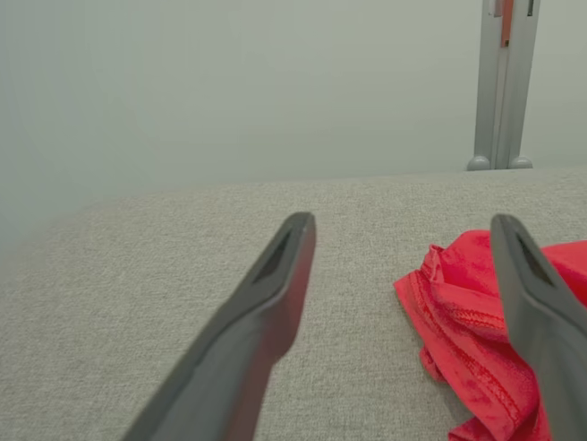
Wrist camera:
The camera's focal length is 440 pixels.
Q1. How far is the point at (52, 136) from me, looking through this camera in cm? Answer in JSON.
A1. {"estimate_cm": 79.2}

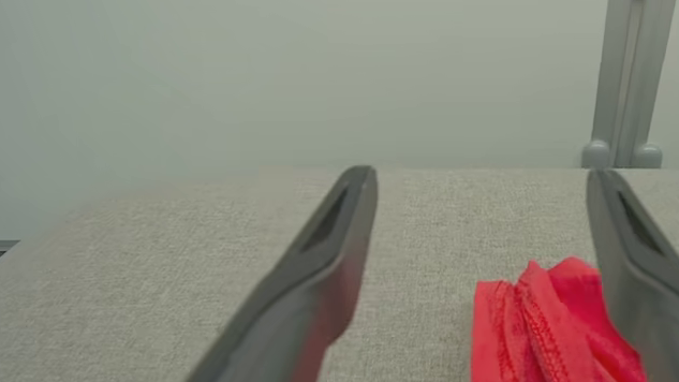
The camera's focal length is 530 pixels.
Q2. How far is the point at (416, 224) from me, looking through this camera in cm? Answer in JSON.
A2. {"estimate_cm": 34.4}

